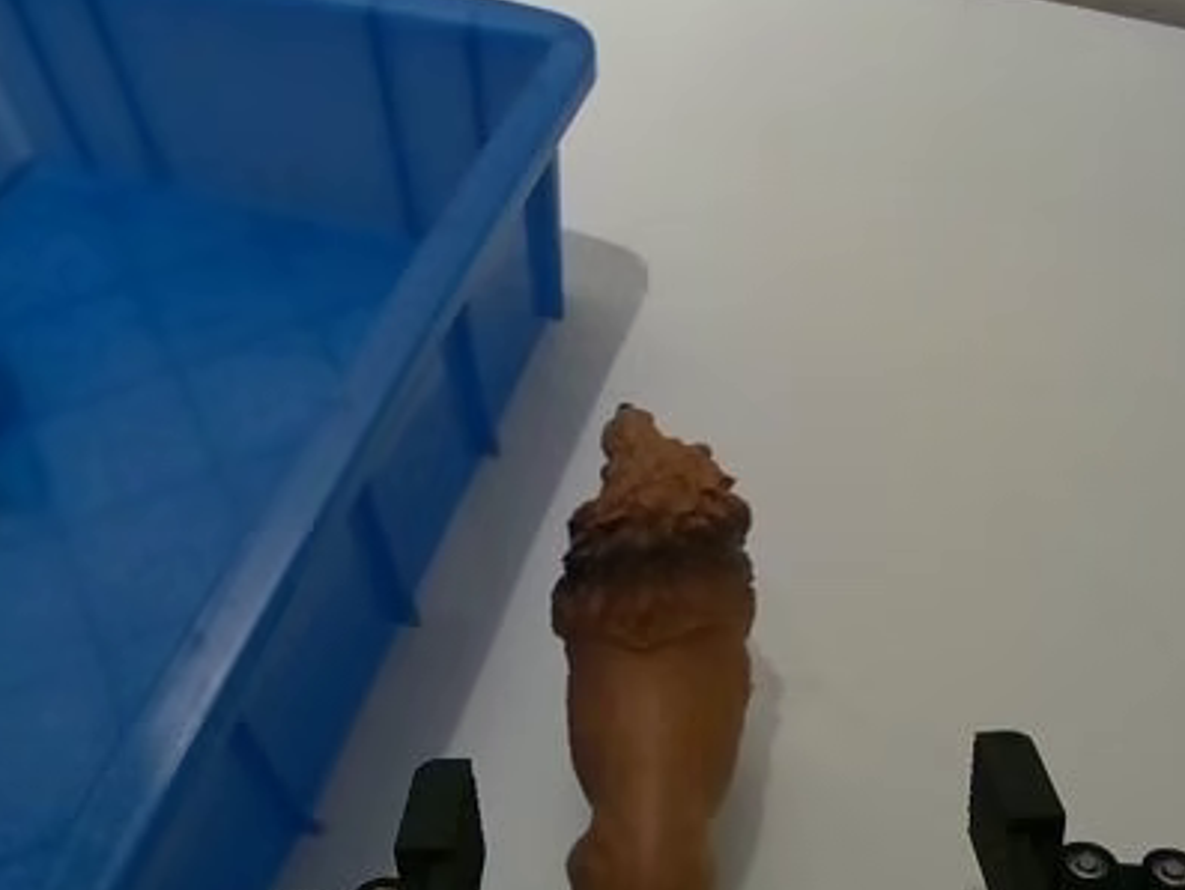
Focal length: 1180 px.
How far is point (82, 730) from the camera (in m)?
0.23
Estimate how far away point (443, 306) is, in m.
0.21
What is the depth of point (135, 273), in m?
0.30
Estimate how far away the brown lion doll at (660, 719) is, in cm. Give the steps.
Real size ~ 2.8 cm
Edges: (568, 719), (741, 719)
Size in pixels = 741 - 568 = 173 px
Depth = focal length * real size / size in pixels = 1180 * 2.8 / 173 = 19.1 cm
